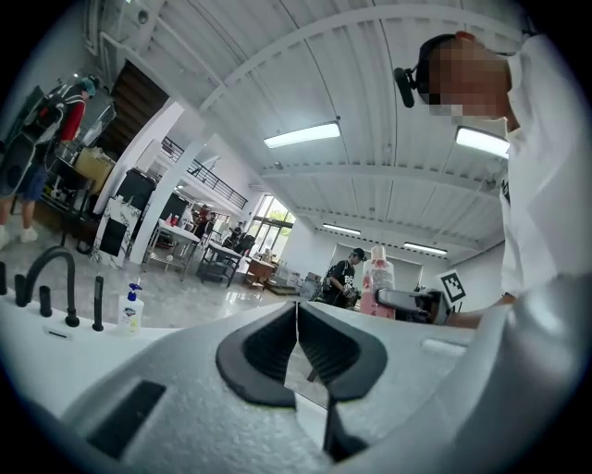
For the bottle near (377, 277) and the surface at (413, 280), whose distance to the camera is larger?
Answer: the surface at (413, 280)
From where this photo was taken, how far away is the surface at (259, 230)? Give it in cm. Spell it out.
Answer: five hundred seventy-four centimetres
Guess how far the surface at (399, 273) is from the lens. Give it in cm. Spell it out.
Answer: three hundred seventy-six centimetres
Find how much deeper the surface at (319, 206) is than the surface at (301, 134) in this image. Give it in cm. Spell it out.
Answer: two hundred fifty-five centimetres
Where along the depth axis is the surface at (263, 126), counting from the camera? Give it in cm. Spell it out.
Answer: two hundred two centimetres
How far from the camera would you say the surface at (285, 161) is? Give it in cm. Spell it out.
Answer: two hundred seventy-five centimetres
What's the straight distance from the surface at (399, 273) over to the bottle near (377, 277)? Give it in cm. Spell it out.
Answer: four hundred eighty-four centimetres
